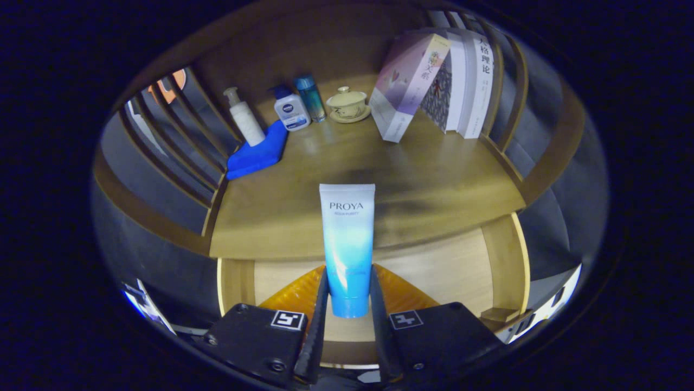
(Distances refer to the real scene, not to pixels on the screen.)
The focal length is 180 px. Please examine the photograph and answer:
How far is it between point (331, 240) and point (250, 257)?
172 mm

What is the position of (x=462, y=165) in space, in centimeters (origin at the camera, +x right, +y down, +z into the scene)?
(16.9, -5.6, 22.5)

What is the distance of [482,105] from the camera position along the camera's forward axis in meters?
0.178

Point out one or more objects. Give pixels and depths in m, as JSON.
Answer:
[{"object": "blue cloth", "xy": [259, 152], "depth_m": 0.312}, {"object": "white pump bottle", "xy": [244, 117], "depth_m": 0.291}, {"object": "white-and-blue cosmetic tube", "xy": [347, 238], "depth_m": 0.121}, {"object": "wooden countertop", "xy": [434, 179], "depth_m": 0.223}, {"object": "saucer", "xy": [351, 120], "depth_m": 0.324}, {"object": "teal bottle", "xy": [310, 97], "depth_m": 0.311}]

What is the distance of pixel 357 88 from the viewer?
1.029ft

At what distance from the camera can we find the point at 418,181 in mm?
226

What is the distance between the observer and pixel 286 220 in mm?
233

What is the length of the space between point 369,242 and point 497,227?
9.73 inches

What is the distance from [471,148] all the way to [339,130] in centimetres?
26.0

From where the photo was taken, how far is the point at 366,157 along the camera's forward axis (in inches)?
10.69

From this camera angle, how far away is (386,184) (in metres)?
0.235

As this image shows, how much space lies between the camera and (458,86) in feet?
0.568

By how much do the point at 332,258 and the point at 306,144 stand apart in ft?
0.915

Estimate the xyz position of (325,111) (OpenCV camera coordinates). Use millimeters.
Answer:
(-65, -240, 368)

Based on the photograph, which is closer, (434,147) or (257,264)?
(434,147)

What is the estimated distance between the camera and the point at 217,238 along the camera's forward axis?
237 mm

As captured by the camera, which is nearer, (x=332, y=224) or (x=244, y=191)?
(x=332, y=224)

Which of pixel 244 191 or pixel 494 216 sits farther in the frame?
pixel 244 191
